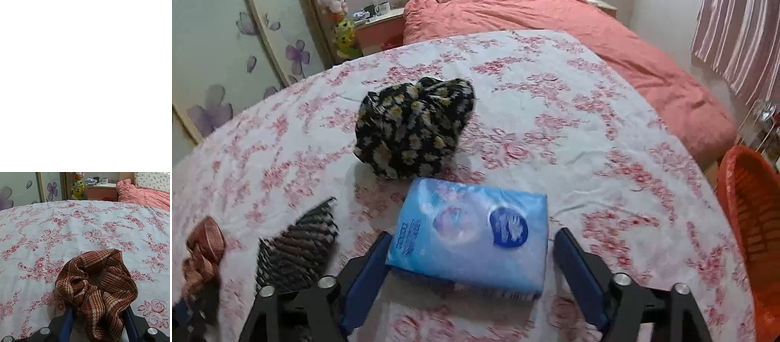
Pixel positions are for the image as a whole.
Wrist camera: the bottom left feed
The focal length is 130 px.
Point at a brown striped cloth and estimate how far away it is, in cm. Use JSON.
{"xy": [98, 292], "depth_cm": 10.8}
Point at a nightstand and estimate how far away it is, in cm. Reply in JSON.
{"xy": [103, 191], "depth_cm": 154.1}
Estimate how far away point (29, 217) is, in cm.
26.2
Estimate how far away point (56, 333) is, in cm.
7.4
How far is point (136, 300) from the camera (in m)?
0.14
